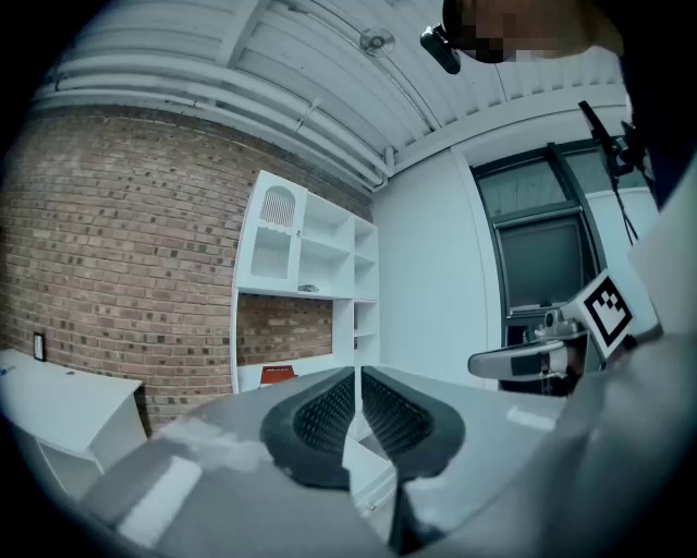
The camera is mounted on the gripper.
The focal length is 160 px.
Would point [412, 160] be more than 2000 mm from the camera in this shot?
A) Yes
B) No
B)
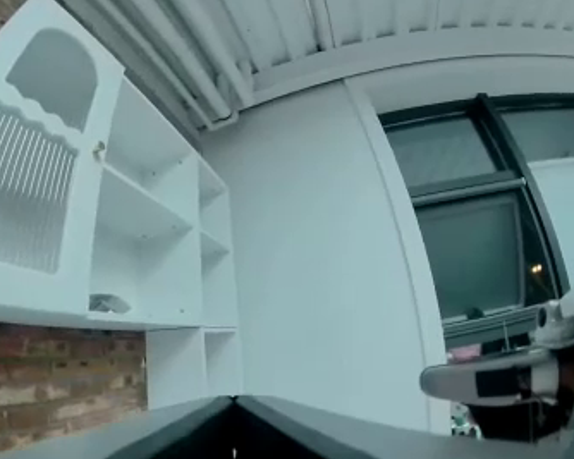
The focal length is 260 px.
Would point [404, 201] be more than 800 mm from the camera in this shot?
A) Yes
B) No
A)
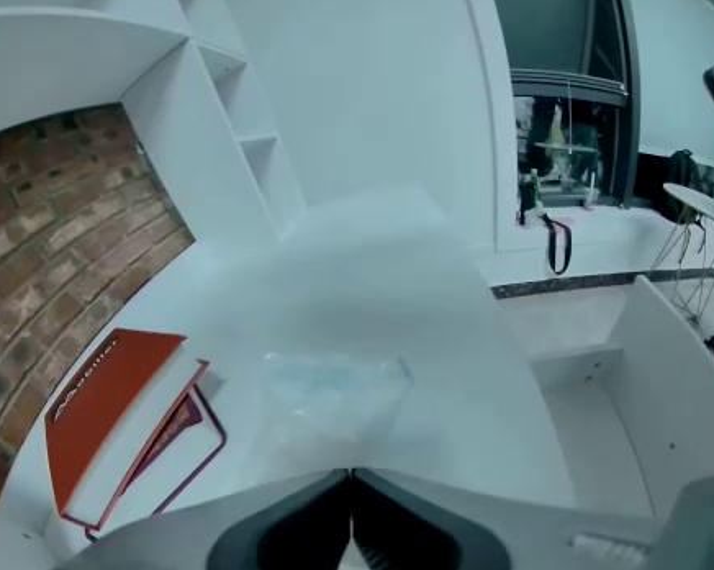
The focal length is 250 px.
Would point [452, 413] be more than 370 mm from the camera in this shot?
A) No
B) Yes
A)
